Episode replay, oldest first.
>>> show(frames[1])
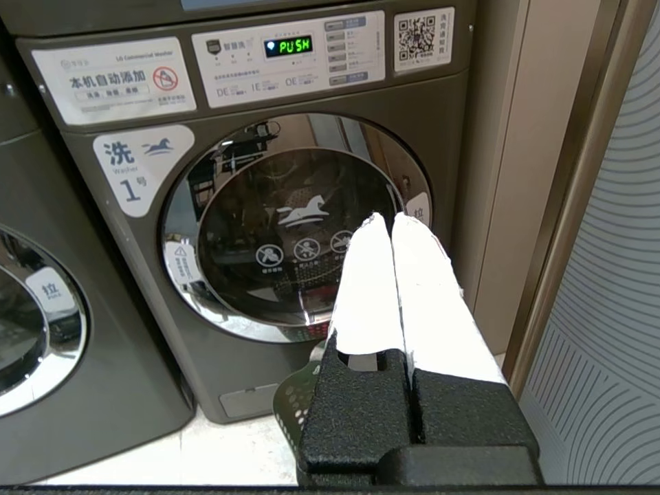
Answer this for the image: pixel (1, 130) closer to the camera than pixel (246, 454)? Yes
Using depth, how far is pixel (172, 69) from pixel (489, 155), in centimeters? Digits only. 59.2
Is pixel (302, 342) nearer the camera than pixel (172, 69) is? No
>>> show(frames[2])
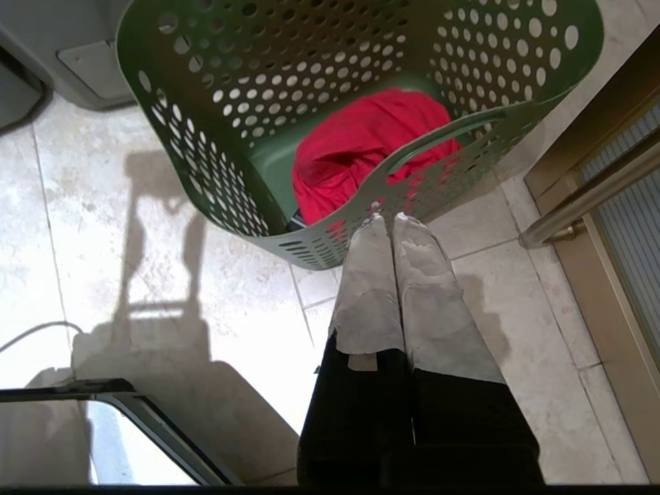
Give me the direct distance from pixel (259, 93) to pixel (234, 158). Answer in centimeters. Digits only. 9.4
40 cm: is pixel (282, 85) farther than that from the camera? Yes
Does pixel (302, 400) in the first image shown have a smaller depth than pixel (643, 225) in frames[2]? No
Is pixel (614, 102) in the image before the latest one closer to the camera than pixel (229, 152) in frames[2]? Yes
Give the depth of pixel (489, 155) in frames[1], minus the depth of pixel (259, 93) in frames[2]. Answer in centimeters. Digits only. 29.0
